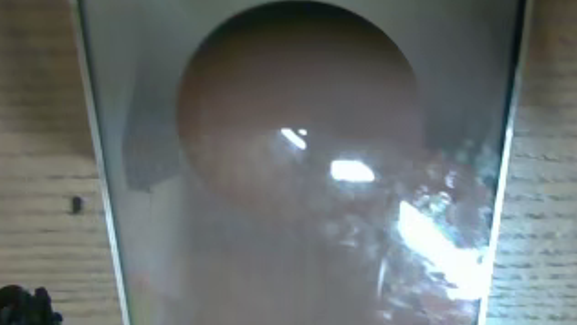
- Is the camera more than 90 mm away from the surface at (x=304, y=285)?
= yes
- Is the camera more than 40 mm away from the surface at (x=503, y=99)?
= yes
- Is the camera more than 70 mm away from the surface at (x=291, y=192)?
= yes
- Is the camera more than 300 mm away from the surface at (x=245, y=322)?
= no
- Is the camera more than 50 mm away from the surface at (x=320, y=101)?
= yes
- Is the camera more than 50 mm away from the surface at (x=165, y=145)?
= yes
